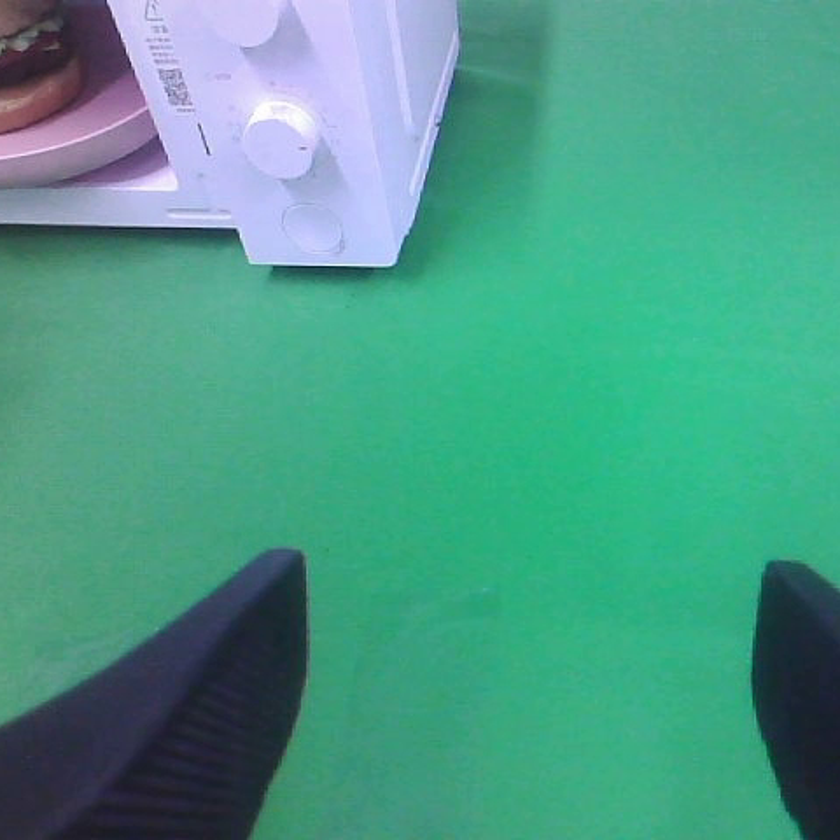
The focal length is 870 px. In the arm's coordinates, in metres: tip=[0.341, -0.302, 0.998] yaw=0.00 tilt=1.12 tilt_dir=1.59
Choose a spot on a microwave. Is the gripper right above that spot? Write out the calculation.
Microwave: pixel (331, 105)
Spot straight below the gripper: below the image
Offset right in the image: about -0.103 m
Offset up in the image: about 0.352 m
Image right, in the arm's axes = (cos(yaw), sin(yaw)) = (cos(0.00), sin(0.00)) = (1.000, 0.000)
Image up, in the arm's axes = (-sin(yaw), cos(yaw)) = (0.000, 1.000)
Move = offset right * image right + offset up * image up = -0.103 * (1.000, 0.000) + 0.352 * (0.000, 1.000) = (-0.103, 0.352) m
Target = tip + move = (0.341, -0.302) + (-0.103, 0.352) = (0.238, 0.050) m
Distance to move = sqrt((-0.103)^2 + 0.352^2) = 0.367 m
Lined up (within 0.02 m)? 0.367 >= 0.02, so no
